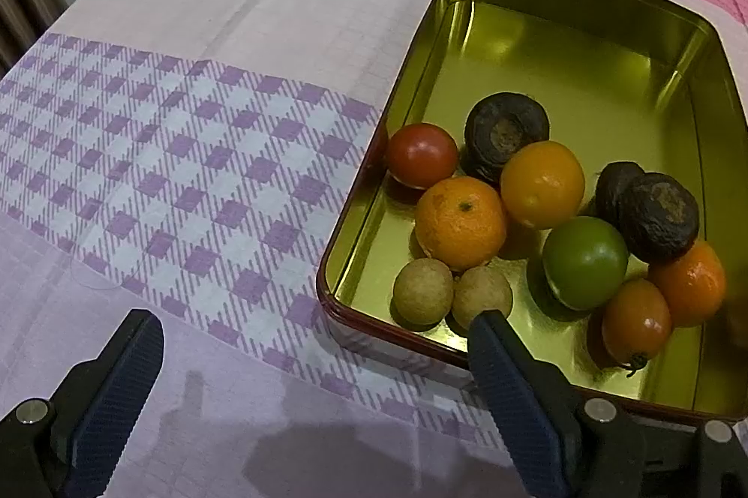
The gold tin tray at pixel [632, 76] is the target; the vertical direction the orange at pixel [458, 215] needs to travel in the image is up.
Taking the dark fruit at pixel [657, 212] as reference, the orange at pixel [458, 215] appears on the left side in the photo.
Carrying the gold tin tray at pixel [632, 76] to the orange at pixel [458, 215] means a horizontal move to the left in the frame.
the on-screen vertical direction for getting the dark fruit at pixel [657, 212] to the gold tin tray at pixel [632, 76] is up
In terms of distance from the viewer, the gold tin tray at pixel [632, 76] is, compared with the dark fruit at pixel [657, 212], farther.
